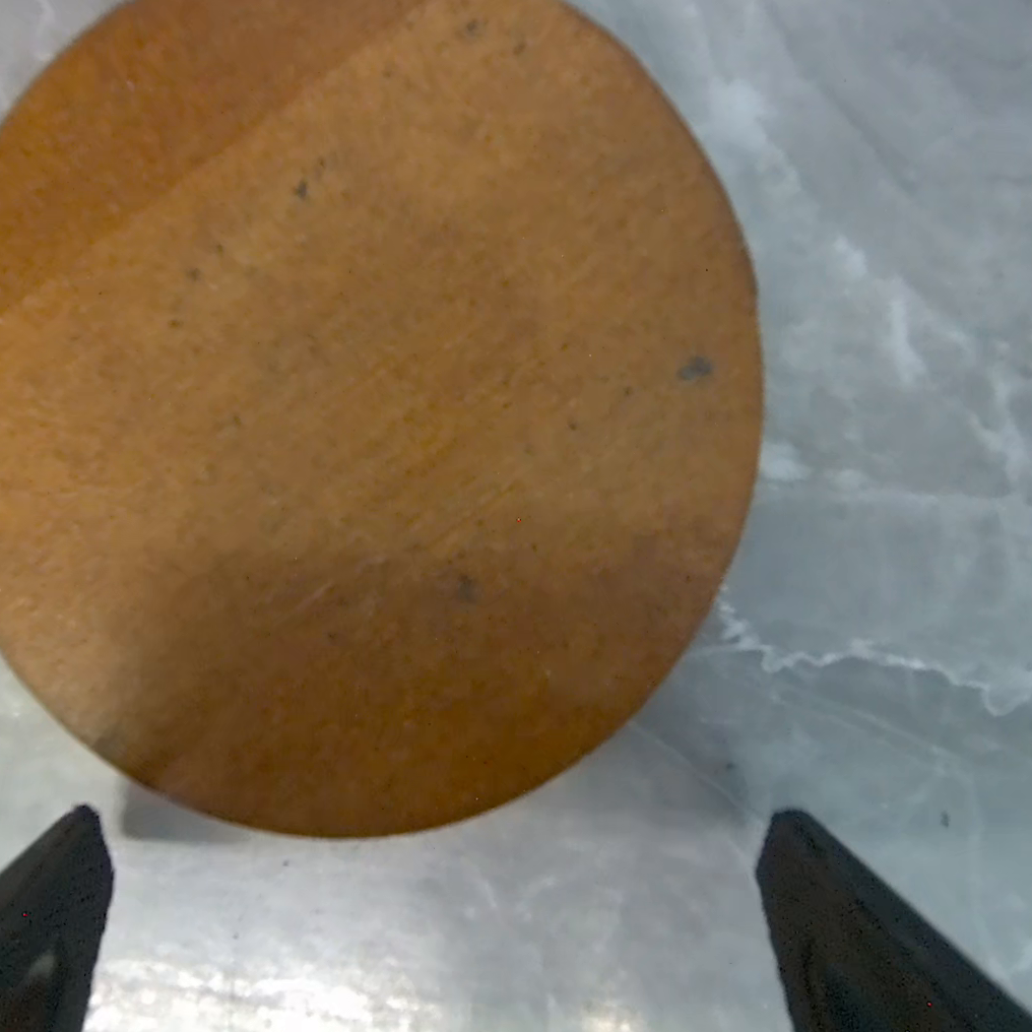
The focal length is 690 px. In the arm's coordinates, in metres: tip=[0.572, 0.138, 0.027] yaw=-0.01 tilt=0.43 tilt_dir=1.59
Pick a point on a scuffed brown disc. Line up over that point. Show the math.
Scuffed brown disc: pixel (342, 333)
Spot straight below the gripper: (437, 846)
Offset right in the picture ~ -0.013 m
Offset up in the picture ~ 0.065 m
Picture right, in the arm's axes = (cos(yaw), sin(yaw)) = (cos(-0.01), sin(-0.01)) = (1.000, -0.010)
Picture up, in the arm's axes = (-sin(yaw), cos(yaw)) = (0.010, 1.000)
Move = offset right * picture right + offset up * picture up = -0.013 * (1.000, -0.010) + 0.065 * (0.010, 1.000) = (-0.012, 0.065) m
Target = tip + move = (0.572, 0.138) + (-0.012, 0.065) = (0.560, 0.203) m
Length of the move = sqrt((-0.012)**2 + 0.065**2) = 0.066 m
Lined up before moving (within 0.02 m)? 0.066 >= 0.02, so no
